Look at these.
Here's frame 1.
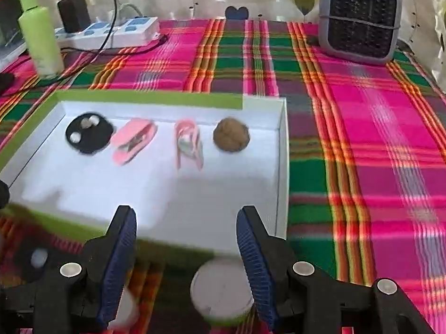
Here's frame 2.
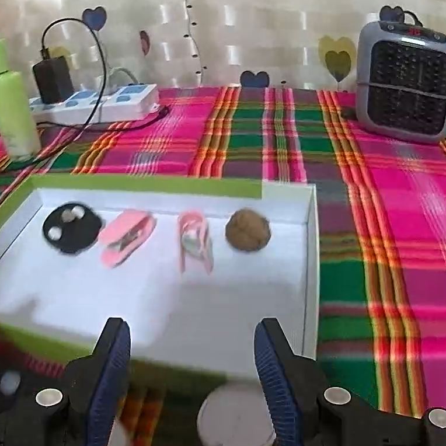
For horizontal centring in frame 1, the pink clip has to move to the right.
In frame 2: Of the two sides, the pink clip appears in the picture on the left.
